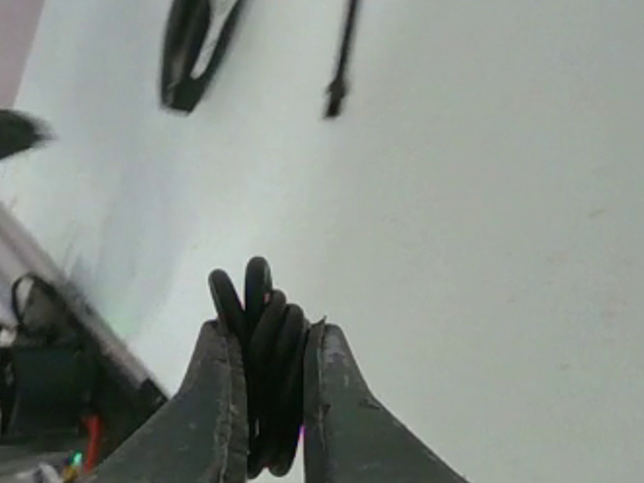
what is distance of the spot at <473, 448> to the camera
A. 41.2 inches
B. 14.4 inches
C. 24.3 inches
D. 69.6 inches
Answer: B. 14.4 inches
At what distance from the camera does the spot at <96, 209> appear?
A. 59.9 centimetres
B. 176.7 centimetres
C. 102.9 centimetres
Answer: A. 59.9 centimetres
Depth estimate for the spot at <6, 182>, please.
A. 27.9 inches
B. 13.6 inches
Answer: A. 27.9 inches
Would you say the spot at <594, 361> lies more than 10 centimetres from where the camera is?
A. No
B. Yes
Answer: B. Yes
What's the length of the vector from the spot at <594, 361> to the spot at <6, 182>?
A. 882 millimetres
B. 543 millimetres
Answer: B. 543 millimetres
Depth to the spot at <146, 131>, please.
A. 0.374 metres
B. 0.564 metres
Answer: B. 0.564 metres
